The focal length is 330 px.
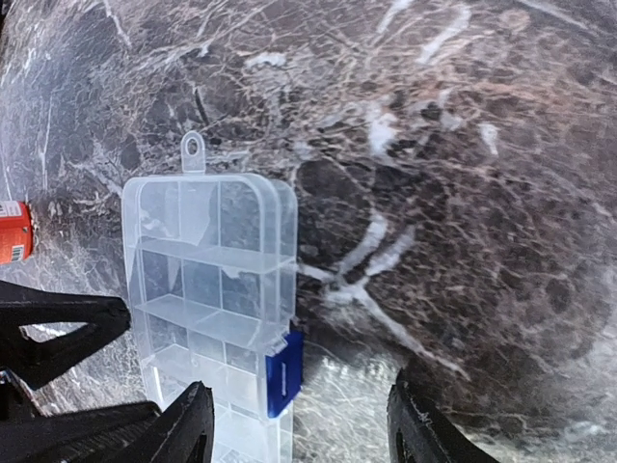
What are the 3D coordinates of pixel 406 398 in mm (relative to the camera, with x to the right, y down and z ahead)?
(30, 47, 82)

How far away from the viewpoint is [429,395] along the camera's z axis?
0.092m

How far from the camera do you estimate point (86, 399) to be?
0.716 ft

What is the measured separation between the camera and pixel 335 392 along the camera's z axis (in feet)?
0.350

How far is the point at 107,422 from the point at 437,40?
0.147 metres

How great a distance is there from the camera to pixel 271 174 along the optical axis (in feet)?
0.349

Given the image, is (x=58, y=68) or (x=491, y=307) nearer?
(x=491, y=307)

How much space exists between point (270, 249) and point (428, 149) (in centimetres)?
5.5

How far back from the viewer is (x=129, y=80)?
0.135 meters

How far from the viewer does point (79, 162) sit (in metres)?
0.163

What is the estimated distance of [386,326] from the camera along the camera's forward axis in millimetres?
96

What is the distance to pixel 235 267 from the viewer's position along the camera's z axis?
10.8 cm

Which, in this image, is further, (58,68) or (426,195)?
(58,68)

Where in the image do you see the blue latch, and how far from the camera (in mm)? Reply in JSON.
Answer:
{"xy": [282, 371], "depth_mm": 98}

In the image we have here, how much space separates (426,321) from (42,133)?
271 mm

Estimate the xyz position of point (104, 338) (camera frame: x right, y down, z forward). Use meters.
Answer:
(-0.084, 0.046, 0.121)

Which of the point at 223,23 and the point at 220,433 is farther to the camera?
the point at 220,433

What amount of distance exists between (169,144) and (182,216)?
0.032 metres
